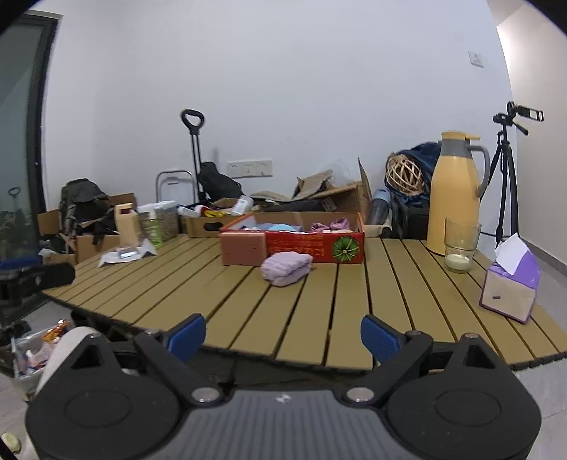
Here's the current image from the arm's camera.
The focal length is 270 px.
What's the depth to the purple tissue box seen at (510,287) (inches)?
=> ~11.2 in.
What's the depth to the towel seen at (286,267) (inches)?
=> ~18.4 in.
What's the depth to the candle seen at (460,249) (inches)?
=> ~18.2 in.
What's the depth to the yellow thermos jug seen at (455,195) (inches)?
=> ~19.7 in.
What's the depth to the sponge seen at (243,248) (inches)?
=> ~21.7 in.
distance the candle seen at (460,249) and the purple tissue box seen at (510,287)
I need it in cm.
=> ~18.7 cm.
